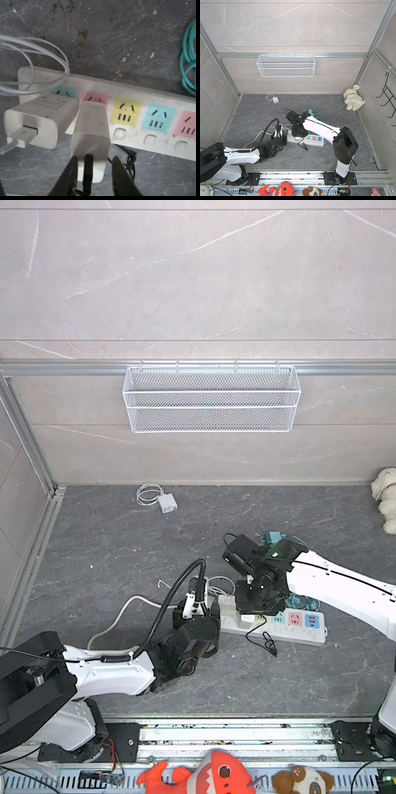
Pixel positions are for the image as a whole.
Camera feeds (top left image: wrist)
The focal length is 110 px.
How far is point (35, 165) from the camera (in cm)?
22.3
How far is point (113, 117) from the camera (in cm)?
14.4
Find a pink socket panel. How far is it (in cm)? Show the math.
Position in the image: (94, 97)
Opposite edges: (81, 96), (108, 100)
Size in the image = sqrt((108 - 81)**2 + (100 - 96)**2) = 27 px
Real size ~ 3.4 cm
Depth = focal length * real size / size in the image = 110 * 3.4 / 27 = 13.9 cm
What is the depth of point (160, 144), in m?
0.15
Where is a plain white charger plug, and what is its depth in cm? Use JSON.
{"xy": [91, 122], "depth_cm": 9.7}
